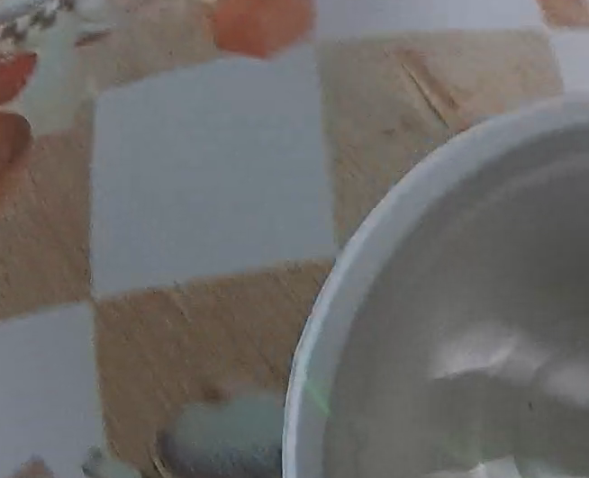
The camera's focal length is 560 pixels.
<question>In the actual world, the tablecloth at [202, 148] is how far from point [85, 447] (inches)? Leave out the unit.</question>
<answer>2.8</answer>
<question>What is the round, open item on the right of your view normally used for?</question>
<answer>Holding food or liquid</answer>
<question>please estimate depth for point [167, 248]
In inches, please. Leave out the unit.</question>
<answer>4.6</answer>
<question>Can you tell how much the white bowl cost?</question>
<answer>No, the photo can't show its price</answer>
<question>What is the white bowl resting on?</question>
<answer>A checked, patterned surface</answer>
